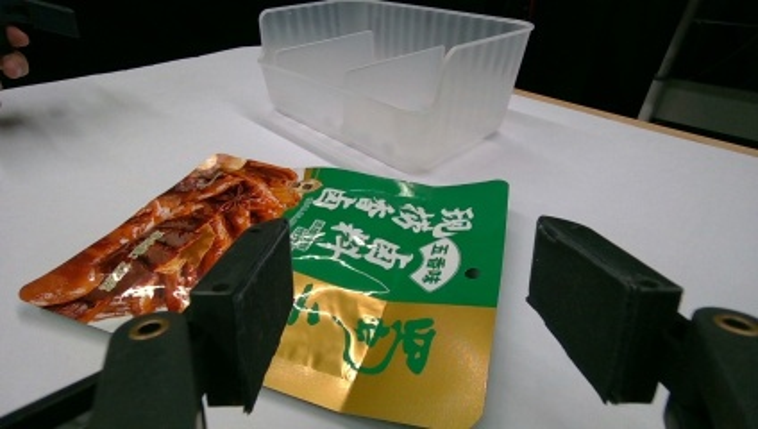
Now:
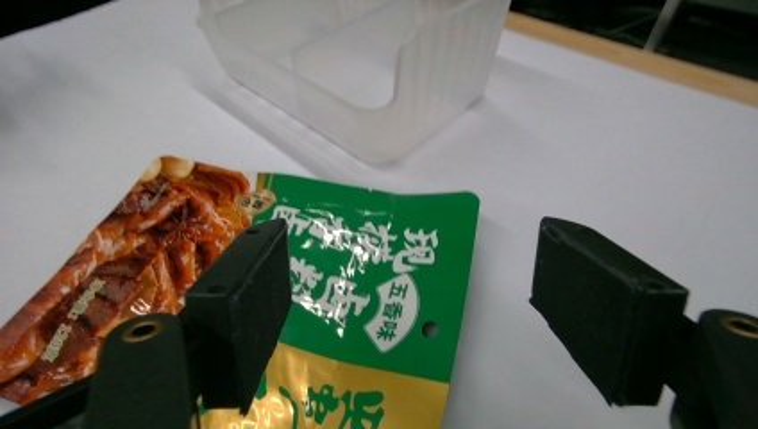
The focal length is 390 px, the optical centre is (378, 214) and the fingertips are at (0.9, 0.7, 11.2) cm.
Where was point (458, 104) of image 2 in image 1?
[479, 133]
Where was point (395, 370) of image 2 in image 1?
[444, 303]
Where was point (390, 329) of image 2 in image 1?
[435, 276]
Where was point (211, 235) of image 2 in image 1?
[264, 205]
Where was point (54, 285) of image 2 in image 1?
[114, 236]
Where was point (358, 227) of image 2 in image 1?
[399, 206]
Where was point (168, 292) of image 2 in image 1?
[226, 241]
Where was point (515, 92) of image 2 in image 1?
[526, 132]
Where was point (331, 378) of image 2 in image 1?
[380, 313]
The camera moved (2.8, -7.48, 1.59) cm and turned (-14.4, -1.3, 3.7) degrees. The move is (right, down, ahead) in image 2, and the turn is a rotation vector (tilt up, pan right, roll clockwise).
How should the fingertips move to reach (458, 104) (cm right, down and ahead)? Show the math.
Match in image 1: (479, 133)
Lens distortion: small
With the camera's turn undone = (479, 133) rotated by (14.4, 1.3, -3.7) degrees = (489, 14)
Disparity in y = 14 - 104 = -90 px
Pixels from centre = 14 - 214 = -200 px
Depth = (focal length * move down - pixels from centre * move ahead) / disparity = (390 * (-7.48) - (-200) * 1.59) / (-90) = (-2917.2 - (-318)) / (-90) = -2599.2 / (-90) = 28.9 cm
Right of the camera = (x - centre x) * depth / focal length = (458 - 378) * 28.9 / 390 = 5.9 cm
Down from the camera = (y - centre y) * depth / focal length = (104 - 214) * 28.9 / 390 = -8.2 cm
Offset = (right, down, depth) - fingertips = (5.9, -8.2, 28.9) - (0.9, 0.7, 11.2) = (5.0, -8.9, 17.7) cm
Is that point where the fingertips would close? no
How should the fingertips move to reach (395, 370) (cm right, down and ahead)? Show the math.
Match in image 1: (444, 303)
Lens distortion: small
With the camera's turn undone = (444, 303) rotated by (14.4, 1.3, -3.7) degrees = (454, 199)
Disparity in y = 199 - 370 = -171 px
Pixels from centre = 199 - 214 = -15 px
Depth = (focal length * move down - pixels from centre * move ahead) / disparity = (390 * (-7.48) - (-15) * 1.59) / (-171) = (-2917.2 - (-23.85)) / (-171) = -2893.35 / (-171) = 16.9 cm
Right of the camera = (x - centre x) * depth / focal length = (395 - 378) * 16.9 / 390 = 0.7 cm
Down from the camera = (y - centre y) * depth / focal length = (370 - 214) * 16.9 / 390 = 6.8 cm
Offset = (right, down, depth) - fingertips = (0.7, 6.8, 16.9) - (0.9, 0.7, 11.2) = (-0.2, 6.1, 5.7) cm
Is that point where the fingertips would close? no
